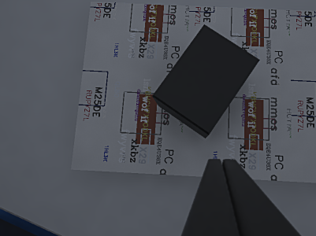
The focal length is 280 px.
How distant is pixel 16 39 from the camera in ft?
0.894

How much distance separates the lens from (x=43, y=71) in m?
0.266

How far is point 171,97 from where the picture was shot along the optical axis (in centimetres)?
18.7

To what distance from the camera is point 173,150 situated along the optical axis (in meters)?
0.227

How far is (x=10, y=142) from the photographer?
26.1cm

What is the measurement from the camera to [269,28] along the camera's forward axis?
0.230 metres

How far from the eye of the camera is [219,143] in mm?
223

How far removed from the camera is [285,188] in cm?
23.0

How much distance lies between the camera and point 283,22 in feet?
0.752
